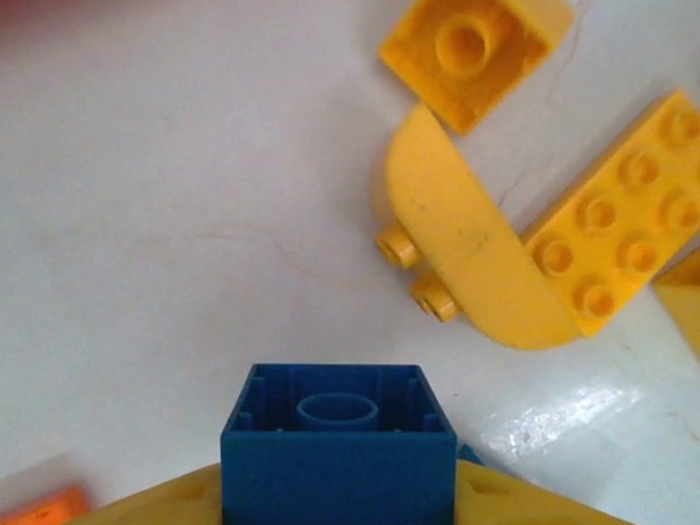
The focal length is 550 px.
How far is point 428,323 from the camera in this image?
0.154m

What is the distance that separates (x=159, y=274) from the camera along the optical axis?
0.147 m

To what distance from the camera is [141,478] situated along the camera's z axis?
0.147 m

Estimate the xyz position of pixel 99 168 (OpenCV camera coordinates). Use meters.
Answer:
(-0.067, -0.025, 0.145)

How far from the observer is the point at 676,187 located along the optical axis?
5.85 inches

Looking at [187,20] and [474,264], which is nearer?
[474,264]

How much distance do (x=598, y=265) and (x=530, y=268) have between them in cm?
3.5

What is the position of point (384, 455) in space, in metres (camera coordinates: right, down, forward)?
(0.005, 0.026, 0.072)

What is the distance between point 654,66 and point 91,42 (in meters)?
0.154

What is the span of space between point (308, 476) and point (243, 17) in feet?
0.401

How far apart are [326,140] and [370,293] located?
0.043 m

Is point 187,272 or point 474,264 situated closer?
point 474,264

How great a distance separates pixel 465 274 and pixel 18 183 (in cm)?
11.8

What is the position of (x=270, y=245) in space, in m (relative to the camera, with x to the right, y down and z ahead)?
(-0.022, -0.005, 0.149)

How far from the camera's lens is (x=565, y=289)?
0.147 m

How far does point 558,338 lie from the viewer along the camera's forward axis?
0.125 m

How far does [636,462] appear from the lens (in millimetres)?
160

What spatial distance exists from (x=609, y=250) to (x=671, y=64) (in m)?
0.057

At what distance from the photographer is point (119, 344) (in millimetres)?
146

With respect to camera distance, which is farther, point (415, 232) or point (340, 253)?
point (340, 253)

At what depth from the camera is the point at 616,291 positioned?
148 mm
